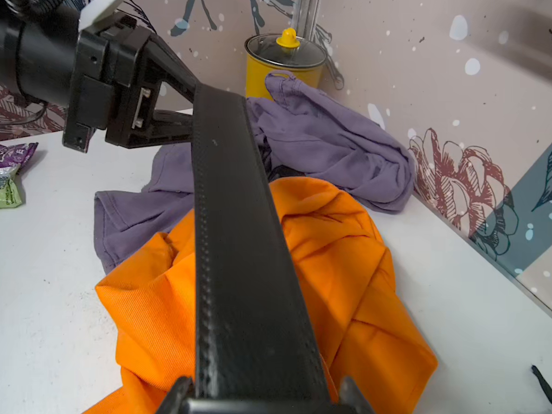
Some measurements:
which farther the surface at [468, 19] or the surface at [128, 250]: The surface at [468, 19]
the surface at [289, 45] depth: 64.0 centimeters
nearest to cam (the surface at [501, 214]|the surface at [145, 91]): The surface at [145, 91]
